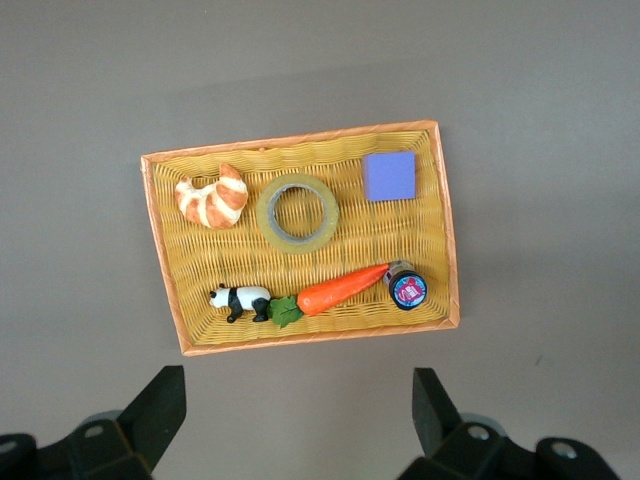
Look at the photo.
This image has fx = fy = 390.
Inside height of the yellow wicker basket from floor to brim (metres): 0.07 m
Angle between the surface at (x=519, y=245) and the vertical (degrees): 90 deg
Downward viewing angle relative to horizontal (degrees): 82 deg
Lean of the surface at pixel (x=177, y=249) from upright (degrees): 23 deg
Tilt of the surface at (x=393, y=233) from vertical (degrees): 88 deg
